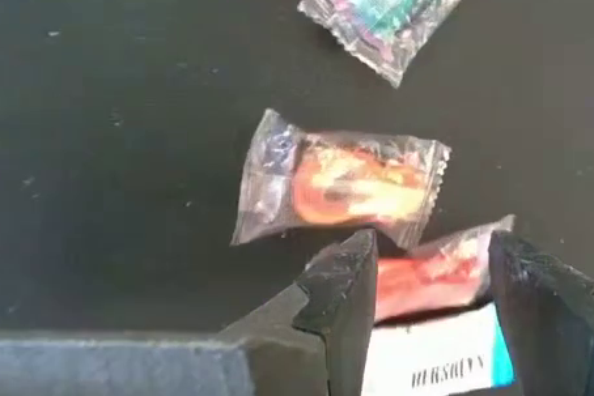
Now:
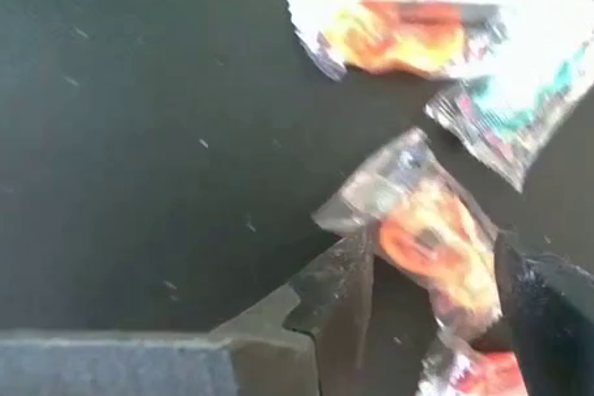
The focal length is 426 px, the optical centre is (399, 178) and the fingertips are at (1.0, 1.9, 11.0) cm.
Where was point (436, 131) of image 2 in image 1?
[313, 30]
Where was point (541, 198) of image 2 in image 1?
[420, 92]
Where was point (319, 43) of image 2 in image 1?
out of view
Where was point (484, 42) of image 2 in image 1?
out of view
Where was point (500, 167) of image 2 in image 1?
[380, 67]
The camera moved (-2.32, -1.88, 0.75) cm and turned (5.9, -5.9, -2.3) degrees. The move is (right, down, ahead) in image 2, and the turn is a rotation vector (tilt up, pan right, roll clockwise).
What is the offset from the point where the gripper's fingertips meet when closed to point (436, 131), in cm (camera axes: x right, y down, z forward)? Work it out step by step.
In image 1: (313, 30)
Lens distortion: small
Corrected for the turn = (313, 30) rotated by (-5.9, 5.9, 2.3) degrees = (365, 77)
Disparity in x = 365 - 436 = -71 px
Pixels from centre = 365 - 399 = -34 px
Depth = (focal length × move right - pixels from centre × move ahead) / disparity = (426 × (-2.32) - (-34) × 0.75) / (-71) = (-988.32 - (-25.5)) / (-71) = -962.82 / (-71) = 13.6 cm
Right of the camera = (x - centre x) × depth / focal length = (436 - 399) × 13.6 / 426 = 1.2 cm
Down from the camera = (y - centre y) × depth / focal length = (131 - 178) × 13.6 / 426 = -1.5 cm
Offset = (right, down, depth) - fingertips = (1.2, -1.5, 13.6) - (1.0, 1.9, 11.0) = (0.2, -3.4, 2.6) cm
Between the fingers? no
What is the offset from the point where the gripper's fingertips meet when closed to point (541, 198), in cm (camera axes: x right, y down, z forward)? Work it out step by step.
In image 1: (420, 92)
Lens distortion: small
Corrected for the turn = (420, 92) rotated by (-5.9, 5.9, 2.3) degrees = (466, 138)
Disparity in x = 466 - 541 = -75 px
Pixels from centre = 466 - 399 = 67 px
Depth = (focal length × move right - pixels from centre × move ahead) / disparity = (426 × (-2.32) - 67 × 0.75) / (-75) = (-988.32 - 50.25) / (-75) = -1038.57 / (-75) = 13.8 cm
Right of the camera = (x - centre x) × depth / focal length = (541 - 399) × 13.8 / 426 = 4.6 cm
Down from the camera = (y - centre y) × depth / focal length = (198 - 178) × 13.8 / 426 = 0.6 cm
Offset = (right, down, depth) - fingertips = (4.6, 0.6, 13.8) - (1.0, 1.9, 11.0) = (3.6, -1.3, 2.8) cm
Between the fingers? no
